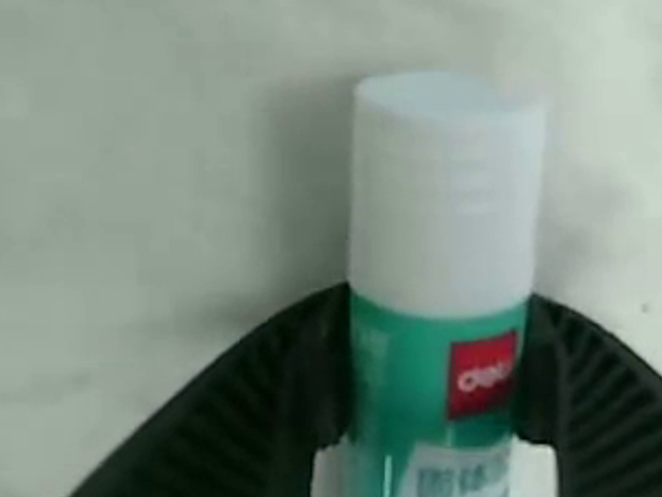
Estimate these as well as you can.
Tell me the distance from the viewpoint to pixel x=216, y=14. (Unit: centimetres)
Roughly 11.8 cm.

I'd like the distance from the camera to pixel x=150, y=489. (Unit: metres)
I'd estimate 0.100 m.

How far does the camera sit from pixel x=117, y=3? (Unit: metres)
Pixel x=117, y=3 sits about 0.119 m away.

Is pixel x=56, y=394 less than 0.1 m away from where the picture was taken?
nope

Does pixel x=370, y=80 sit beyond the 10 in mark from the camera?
nope

